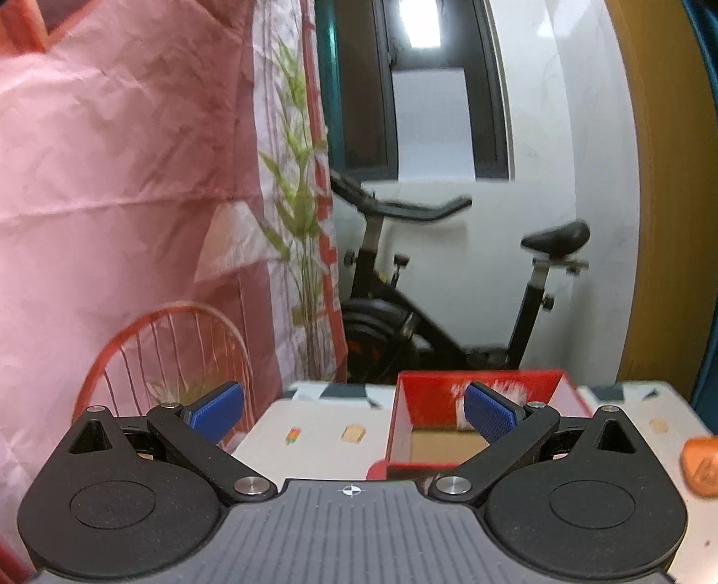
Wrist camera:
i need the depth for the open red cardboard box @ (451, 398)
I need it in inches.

22.3 in.

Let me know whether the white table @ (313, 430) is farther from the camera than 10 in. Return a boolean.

True

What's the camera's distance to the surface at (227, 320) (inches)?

21.7 in.

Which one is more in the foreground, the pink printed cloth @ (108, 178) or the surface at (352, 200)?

The pink printed cloth @ (108, 178).

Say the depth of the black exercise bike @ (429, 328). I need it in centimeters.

116.3 cm.

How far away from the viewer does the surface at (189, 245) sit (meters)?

0.454 m.

